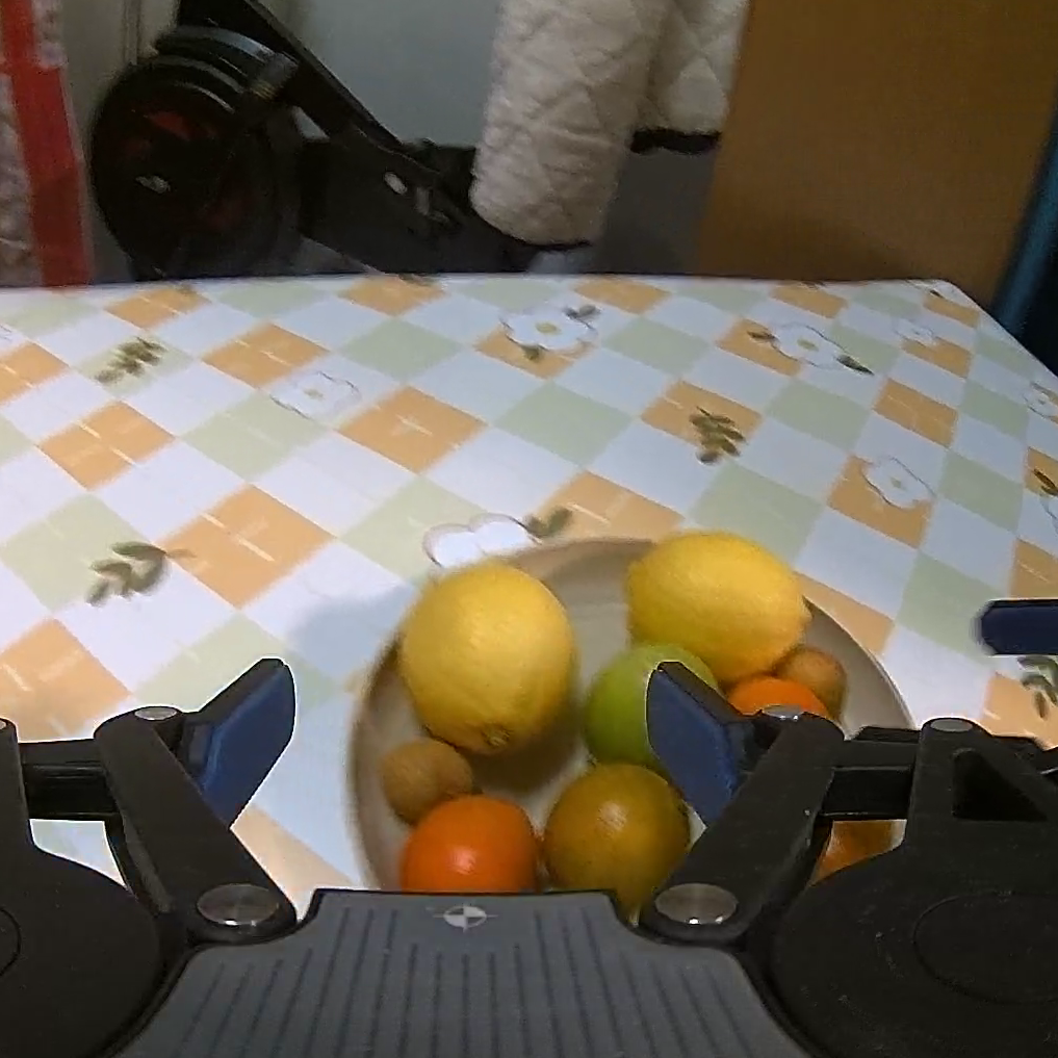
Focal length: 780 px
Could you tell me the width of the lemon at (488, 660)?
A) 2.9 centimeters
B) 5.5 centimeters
B
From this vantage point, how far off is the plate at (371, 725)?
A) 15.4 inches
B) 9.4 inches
B
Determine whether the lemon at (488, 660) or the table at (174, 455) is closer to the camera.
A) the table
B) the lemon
B
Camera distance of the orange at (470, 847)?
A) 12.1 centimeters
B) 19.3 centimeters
B
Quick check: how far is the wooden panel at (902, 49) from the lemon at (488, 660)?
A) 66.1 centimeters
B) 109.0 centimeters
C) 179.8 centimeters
A
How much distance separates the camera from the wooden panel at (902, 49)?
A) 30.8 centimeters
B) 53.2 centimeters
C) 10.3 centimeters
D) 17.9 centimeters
B
